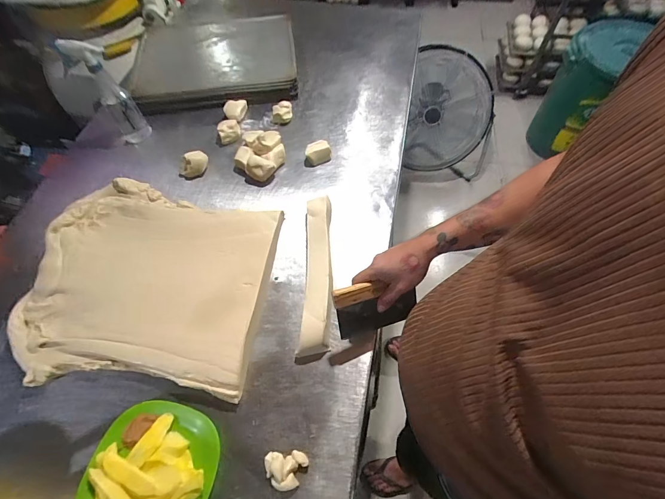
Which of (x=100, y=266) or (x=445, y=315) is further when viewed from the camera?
(x=100, y=266)

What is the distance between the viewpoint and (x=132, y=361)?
606 mm

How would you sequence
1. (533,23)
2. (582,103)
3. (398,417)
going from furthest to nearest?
(533,23) → (582,103) → (398,417)

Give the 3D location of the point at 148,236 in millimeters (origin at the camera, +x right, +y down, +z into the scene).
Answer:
(-405, -30, 748)

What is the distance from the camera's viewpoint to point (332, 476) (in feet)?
1.727

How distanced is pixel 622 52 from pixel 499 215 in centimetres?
161.8

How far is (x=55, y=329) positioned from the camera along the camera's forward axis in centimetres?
63.8

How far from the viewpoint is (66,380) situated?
0.621 meters

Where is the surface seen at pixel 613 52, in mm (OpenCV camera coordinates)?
(1221, -855, 1474)

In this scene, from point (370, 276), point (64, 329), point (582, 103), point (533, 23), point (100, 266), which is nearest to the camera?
point (370, 276)

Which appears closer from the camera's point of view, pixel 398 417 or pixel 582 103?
pixel 398 417

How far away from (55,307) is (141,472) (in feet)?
1.190

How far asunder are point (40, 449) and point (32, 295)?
10.98 inches

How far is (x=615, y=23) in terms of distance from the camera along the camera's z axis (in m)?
1.448

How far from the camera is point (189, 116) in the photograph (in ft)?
3.358

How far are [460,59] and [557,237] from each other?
1.438 m

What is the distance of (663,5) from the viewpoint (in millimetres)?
1672

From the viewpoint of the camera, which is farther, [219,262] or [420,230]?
[420,230]

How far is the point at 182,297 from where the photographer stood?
664 millimetres

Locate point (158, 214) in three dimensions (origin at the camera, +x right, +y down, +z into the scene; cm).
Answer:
(-39.5, -7.9, 76.9)

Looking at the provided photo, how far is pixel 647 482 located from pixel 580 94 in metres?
1.809

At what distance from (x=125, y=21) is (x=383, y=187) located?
1.573 m

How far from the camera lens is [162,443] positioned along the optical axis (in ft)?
1.780
